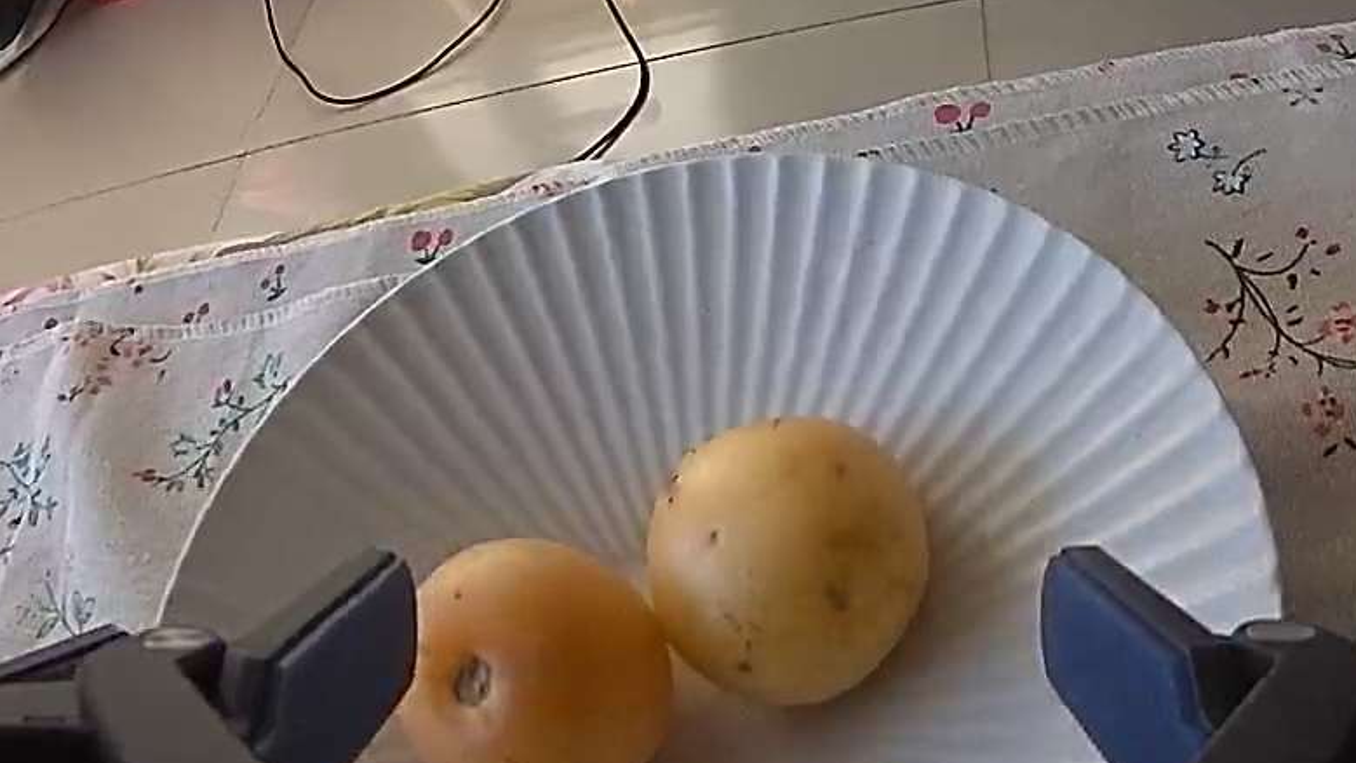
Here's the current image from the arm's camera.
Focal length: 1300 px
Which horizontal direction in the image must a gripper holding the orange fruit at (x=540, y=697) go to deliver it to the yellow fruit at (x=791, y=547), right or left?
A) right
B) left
A
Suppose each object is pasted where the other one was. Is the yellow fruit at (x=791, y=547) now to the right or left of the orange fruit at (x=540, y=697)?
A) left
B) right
A
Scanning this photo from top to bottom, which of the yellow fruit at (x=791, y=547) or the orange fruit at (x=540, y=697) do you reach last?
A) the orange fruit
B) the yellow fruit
A
